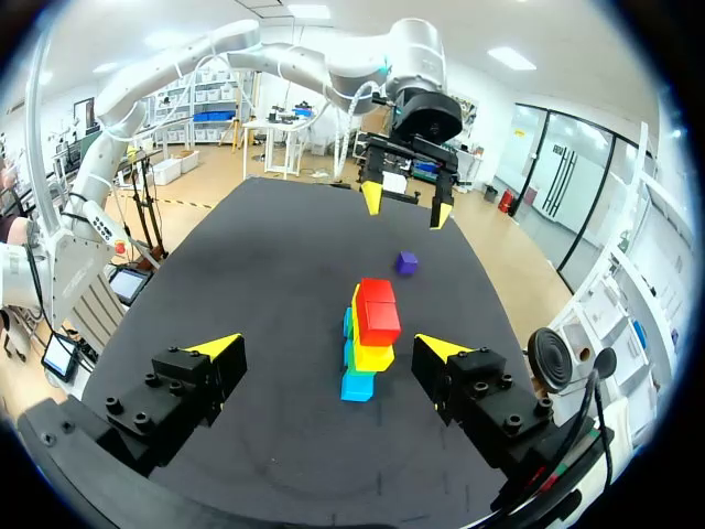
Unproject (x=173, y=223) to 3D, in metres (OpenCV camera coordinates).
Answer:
(-1.423, -0.295, 1.630)

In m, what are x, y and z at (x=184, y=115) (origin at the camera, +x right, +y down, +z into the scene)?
(-2.961, -2.737, 3.117)

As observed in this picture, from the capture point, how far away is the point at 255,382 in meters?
0.23

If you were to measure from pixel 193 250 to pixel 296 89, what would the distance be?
3.97 m

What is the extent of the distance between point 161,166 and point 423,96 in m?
3.12

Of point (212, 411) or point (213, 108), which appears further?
point (213, 108)

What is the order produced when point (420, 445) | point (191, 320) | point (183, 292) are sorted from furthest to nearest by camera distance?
point (183, 292), point (191, 320), point (420, 445)

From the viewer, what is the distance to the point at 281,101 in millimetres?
3288

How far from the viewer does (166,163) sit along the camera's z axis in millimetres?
2173

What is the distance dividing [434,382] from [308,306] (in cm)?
27.1

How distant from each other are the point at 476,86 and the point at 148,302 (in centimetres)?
489.4

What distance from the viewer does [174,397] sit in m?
0.05

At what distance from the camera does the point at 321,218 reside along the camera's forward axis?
21.13 inches

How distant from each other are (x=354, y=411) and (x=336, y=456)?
0.06 meters

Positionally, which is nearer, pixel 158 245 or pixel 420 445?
pixel 420 445

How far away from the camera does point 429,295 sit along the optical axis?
1.284 feet

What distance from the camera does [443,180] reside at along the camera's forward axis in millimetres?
278

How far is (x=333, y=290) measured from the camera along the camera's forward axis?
0.37 metres

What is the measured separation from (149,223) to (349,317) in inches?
85.46

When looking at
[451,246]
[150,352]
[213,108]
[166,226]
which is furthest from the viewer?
[213,108]

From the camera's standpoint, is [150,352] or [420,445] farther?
[150,352]

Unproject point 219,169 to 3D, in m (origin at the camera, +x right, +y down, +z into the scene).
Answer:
(-1.574, -1.170, 2.647)

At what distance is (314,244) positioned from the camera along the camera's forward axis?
0.46m
